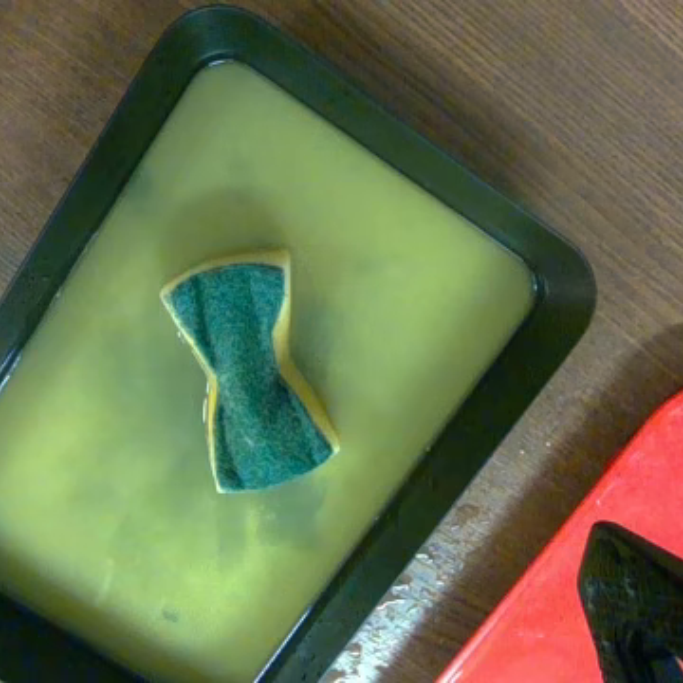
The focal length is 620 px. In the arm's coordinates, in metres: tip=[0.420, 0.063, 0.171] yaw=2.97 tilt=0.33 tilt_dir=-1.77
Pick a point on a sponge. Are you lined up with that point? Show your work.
Sponge: pixel (270, 435)
Going straight down, the gripper lands at: (277, 382)
Gap right in the image ≈ -0.003 m
Gap up in the image ≈ -0.022 m
Image right, in the arm's axes = (cos(yaw), sin(yaw)) = (cos(2.97), sin(2.97)) = (-0.985, 0.171)
Image up, in the arm's axes = (-sin(yaw), cos(yaw)) = (-0.171, -0.985)
Move = gap right · image right + gap up · image up = -0.003 · (-0.985, 0.171) + (-0.022) · (-0.171, -0.985) = (0.007, 0.021) m
Goal = tip + move = (0.420, 0.063) + (0.007, 0.021) = (0.427, 0.084) m
Distance to move = √(0.007² + 0.021²) = 0.022 m
Lined up (within 0.02 m)? 0.022 ≥ 0.02, so no
